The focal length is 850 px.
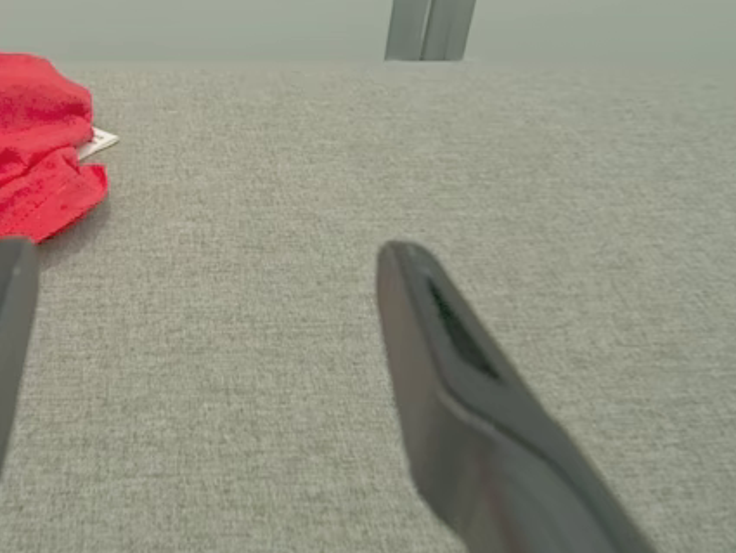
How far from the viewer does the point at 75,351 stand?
24.9cm

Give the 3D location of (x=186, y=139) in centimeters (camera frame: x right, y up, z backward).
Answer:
(-7.8, 6.1, -36.2)

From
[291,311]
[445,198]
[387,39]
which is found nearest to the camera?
[291,311]

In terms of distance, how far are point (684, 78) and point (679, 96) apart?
0.03 metres

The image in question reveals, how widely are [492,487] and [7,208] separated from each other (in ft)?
0.79

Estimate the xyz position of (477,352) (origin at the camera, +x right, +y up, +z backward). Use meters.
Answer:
(0.011, -0.008, -0.092)

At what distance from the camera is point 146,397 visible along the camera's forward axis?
240 millimetres

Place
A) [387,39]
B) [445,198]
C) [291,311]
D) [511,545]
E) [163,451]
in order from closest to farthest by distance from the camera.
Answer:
[511,545] < [163,451] < [291,311] < [445,198] < [387,39]

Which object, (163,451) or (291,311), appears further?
(291,311)

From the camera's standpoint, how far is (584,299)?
30.4 cm

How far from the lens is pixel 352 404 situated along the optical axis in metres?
0.25

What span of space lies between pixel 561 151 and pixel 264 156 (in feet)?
0.42

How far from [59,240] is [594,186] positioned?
21.5cm

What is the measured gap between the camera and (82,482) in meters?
0.21

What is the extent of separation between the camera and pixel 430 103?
42.6 centimetres

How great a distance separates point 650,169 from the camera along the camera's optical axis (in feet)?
1.27

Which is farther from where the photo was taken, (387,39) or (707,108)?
(387,39)

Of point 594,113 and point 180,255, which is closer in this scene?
point 180,255

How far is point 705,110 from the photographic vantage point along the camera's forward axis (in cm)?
45.1

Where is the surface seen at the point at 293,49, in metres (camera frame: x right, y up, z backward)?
(-0.065, 0.208, -0.763)

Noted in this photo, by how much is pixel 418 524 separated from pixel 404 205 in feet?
0.47

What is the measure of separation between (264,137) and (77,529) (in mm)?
208

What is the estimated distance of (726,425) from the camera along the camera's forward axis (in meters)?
0.27
